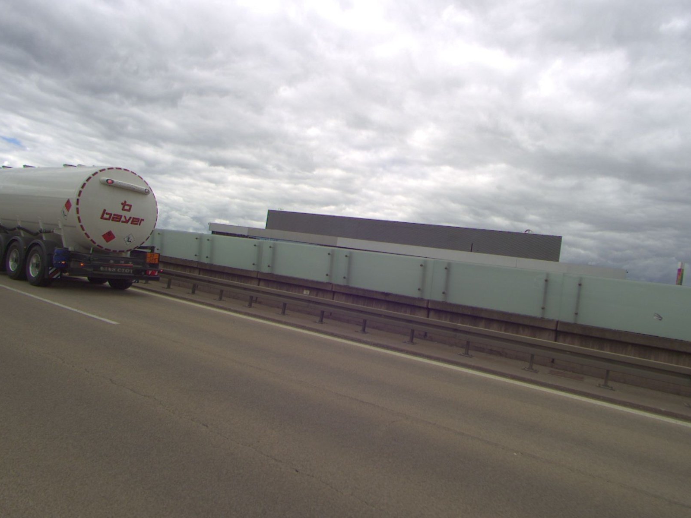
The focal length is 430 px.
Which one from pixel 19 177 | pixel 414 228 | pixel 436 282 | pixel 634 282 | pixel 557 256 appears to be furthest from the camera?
pixel 414 228

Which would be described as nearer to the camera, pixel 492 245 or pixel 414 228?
pixel 492 245

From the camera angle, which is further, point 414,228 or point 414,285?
point 414,228

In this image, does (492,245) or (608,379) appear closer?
(608,379)

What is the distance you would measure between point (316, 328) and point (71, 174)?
25.5ft

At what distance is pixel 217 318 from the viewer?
33.5ft

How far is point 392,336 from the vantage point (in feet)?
33.9

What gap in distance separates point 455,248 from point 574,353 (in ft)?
227

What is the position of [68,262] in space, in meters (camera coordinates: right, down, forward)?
(-6.90, 0.08, 10.88)

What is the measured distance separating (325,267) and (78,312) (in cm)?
629

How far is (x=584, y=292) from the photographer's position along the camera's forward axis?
8.86m

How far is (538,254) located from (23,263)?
70077 mm

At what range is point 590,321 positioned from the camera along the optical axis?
28.9 ft

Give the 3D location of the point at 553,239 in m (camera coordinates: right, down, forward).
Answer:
(33.83, -3.02, 68.39)

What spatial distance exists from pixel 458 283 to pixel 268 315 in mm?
5016

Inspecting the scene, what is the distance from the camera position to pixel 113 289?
1344cm

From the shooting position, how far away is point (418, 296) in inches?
433

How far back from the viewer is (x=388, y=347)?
30.0 ft

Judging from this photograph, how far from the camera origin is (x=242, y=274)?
47.1ft

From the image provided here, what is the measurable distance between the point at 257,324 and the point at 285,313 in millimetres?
1982

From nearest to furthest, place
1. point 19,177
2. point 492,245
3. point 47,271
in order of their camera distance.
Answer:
point 47,271 < point 19,177 < point 492,245

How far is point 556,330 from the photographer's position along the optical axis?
9124mm

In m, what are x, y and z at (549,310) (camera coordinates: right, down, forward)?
(4.53, 1.10, 9.28)
